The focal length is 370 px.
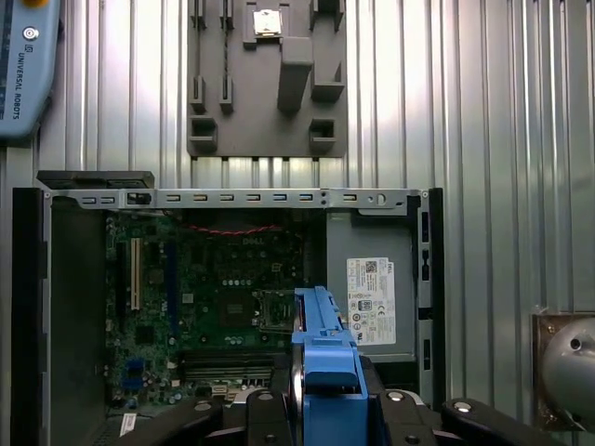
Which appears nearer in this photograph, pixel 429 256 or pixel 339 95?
pixel 429 256

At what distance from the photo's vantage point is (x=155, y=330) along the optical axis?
45.1cm

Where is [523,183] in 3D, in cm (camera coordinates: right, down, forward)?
(31.7, -6.2, 51.0)

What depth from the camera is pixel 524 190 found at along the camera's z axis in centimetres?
51.0

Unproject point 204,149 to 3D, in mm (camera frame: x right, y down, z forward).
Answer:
(-119, -100, 466)

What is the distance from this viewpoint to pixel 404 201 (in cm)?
31.9

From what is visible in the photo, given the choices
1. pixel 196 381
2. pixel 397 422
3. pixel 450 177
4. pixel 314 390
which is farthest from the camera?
pixel 450 177

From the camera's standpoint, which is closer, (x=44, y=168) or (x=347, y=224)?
(x=347, y=224)

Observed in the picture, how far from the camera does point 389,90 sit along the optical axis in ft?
1.643

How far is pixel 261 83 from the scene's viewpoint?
48.0 centimetres

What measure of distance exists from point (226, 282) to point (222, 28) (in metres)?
0.327

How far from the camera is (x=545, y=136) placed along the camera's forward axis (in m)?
0.516

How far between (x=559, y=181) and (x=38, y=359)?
64.5 cm

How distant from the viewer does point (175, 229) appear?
0.457 metres

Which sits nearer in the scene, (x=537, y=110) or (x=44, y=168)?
(x=44, y=168)

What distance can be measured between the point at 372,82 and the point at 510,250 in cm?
30.1

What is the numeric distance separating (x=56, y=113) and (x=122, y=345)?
1.004ft

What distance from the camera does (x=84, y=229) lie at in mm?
380

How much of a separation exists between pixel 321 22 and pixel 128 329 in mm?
466

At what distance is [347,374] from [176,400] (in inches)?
16.07

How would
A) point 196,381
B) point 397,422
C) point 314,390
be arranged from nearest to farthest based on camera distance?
point 397,422, point 314,390, point 196,381

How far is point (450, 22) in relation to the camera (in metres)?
0.511

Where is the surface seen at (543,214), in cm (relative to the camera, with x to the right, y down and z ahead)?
(34.5, -1.9, 51.2)
